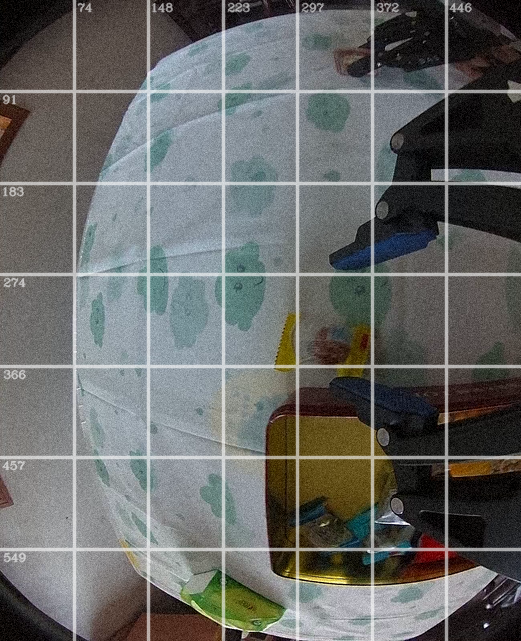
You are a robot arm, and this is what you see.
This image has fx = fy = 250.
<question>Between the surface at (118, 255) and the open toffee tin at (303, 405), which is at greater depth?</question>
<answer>the surface at (118, 255)</answer>
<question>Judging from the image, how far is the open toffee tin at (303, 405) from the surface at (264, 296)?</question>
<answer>88 mm</answer>
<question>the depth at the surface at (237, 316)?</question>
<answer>195 mm</answer>
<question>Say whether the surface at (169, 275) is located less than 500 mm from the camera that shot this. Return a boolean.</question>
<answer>true</answer>
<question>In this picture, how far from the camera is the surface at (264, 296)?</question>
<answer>188 mm</answer>
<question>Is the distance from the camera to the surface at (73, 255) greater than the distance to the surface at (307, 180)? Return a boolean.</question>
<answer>true</answer>
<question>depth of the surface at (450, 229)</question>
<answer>140 mm</answer>
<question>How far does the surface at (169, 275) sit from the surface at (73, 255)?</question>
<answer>902 mm</answer>
